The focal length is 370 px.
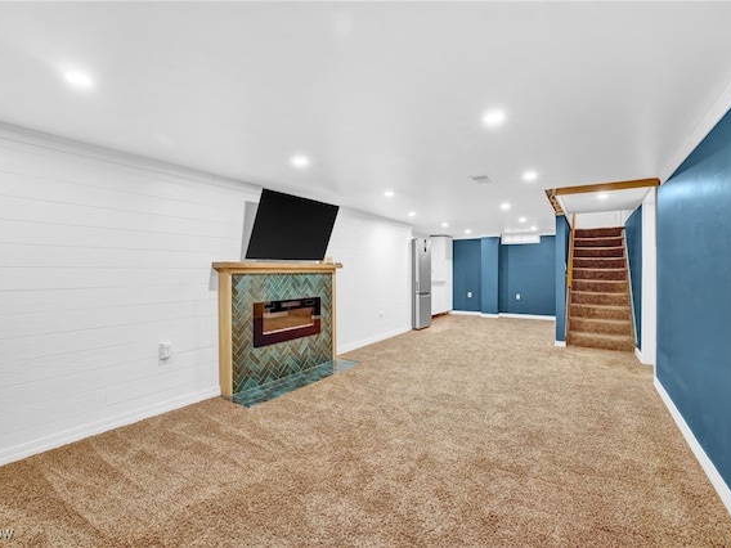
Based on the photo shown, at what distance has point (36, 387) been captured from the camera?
8.47 ft

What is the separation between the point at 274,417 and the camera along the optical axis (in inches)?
128

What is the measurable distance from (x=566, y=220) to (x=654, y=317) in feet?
7.18

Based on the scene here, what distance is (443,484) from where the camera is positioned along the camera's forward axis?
2262 millimetres

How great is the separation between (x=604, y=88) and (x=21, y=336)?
3977 mm

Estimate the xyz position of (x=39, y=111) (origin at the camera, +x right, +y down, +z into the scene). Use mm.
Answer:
(-2036, -1015, 2262)

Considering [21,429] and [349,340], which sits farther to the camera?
[349,340]

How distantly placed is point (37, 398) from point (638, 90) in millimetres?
4311

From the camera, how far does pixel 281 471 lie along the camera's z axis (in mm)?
2388

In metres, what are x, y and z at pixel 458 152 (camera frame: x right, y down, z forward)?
(0.77, -1.00, 3.11)

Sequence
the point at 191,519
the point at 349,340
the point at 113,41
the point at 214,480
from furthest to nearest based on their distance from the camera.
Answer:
the point at 349,340
the point at 214,480
the point at 191,519
the point at 113,41

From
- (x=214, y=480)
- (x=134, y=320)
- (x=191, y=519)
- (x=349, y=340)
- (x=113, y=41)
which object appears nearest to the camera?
(x=113, y=41)

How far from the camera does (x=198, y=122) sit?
8.10ft

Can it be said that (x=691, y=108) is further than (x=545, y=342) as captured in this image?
No

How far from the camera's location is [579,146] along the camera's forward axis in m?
3.02

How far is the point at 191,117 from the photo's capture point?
7.82 feet

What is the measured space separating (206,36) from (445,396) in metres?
3.54

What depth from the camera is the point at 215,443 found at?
277 centimetres

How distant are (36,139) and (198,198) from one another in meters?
1.31

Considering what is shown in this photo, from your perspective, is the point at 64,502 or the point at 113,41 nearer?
the point at 113,41

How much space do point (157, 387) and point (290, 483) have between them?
1809 millimetres

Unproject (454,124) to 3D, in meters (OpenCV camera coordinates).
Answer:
(0.60, -1.01, 2.52)

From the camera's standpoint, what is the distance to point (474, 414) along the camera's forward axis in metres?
3.37
